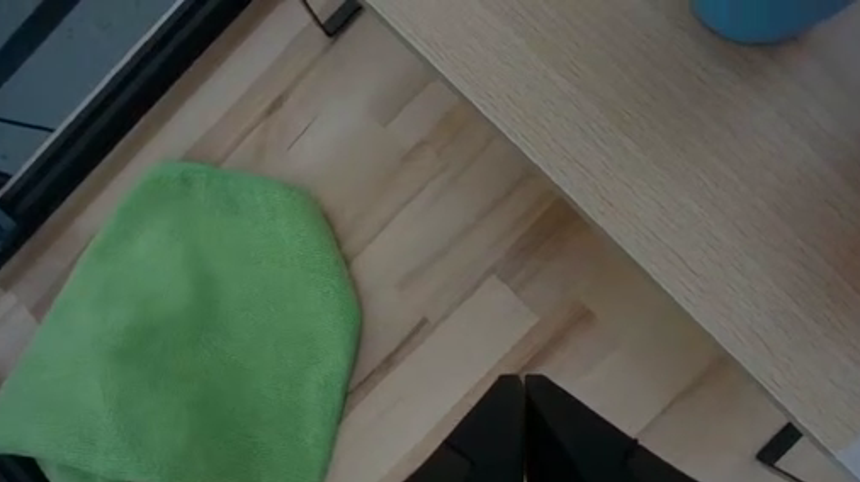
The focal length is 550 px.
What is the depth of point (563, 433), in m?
0.078
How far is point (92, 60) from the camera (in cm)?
141.8
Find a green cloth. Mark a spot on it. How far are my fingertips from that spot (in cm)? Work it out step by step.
Where the fingertips would meet: pixel (526, 406), depth: about 11.0 cm
Green cloth: pixel (182, 340), depth: about 34.4 cm
Ahead = object depth - fingertip depth = 34.4 - 11.0 = 23.4 cm
Right of the fingertips: about -19.4 cm
Down from the fingertips: about 0.0 cm
Distance = sqrt(ahead^2 + right^2 + down^2) = sqrt(23.4^2 + (-19.4)^2 + 0.0^2) = 30.4 cm
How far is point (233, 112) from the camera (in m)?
0.370
